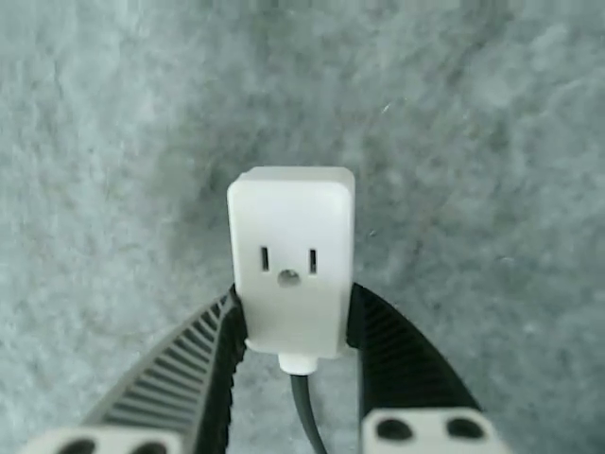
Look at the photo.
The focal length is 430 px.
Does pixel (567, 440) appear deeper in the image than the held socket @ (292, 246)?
Yes.

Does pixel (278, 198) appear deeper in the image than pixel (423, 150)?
No.

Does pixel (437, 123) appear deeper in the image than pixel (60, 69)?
No.

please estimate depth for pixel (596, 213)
Looks like 4.8 inches.

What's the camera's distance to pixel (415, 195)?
5.5 inches or so.

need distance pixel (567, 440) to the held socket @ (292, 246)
Looks like 4.4 inches.

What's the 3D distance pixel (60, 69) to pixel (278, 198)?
Roughly 5.2 inches.

